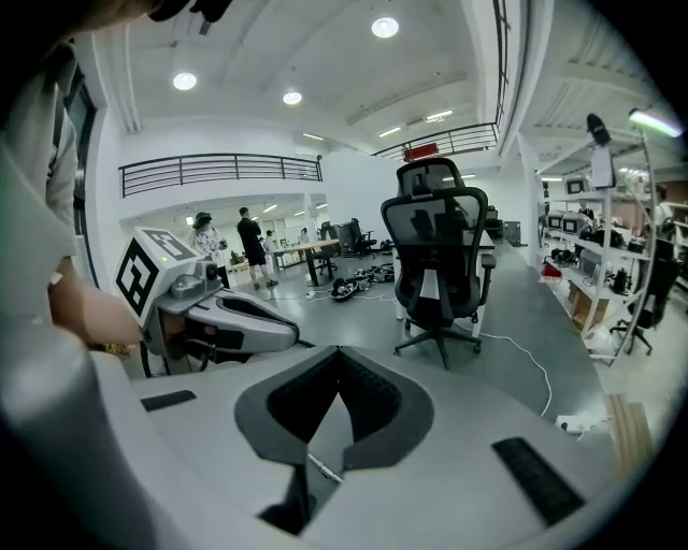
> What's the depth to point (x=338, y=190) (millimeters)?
5425 millimeters.
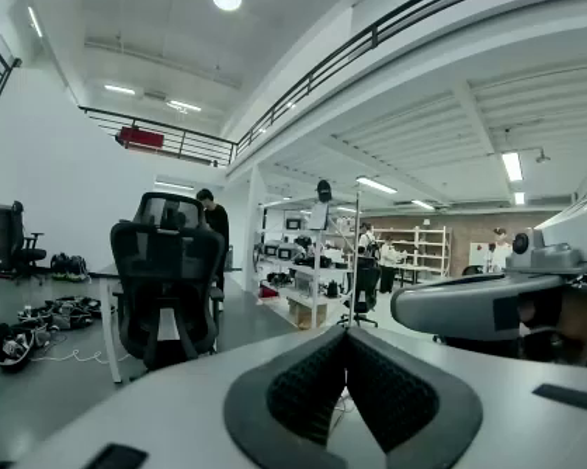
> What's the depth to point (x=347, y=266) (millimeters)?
2561 millimeters.
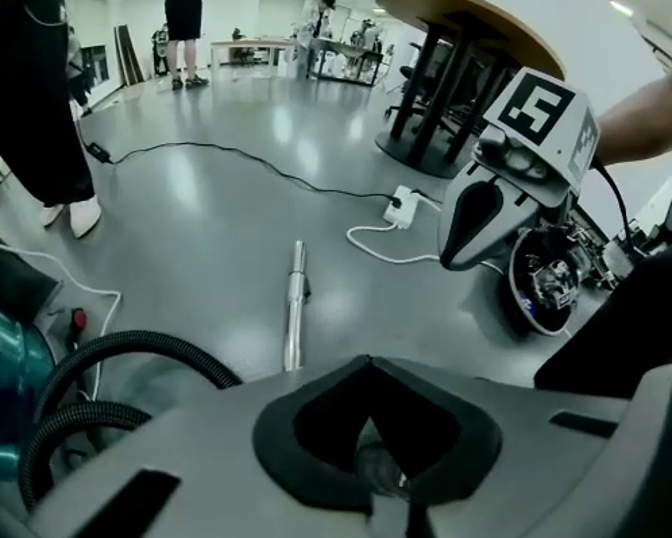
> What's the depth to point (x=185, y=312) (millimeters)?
410 millimeters.
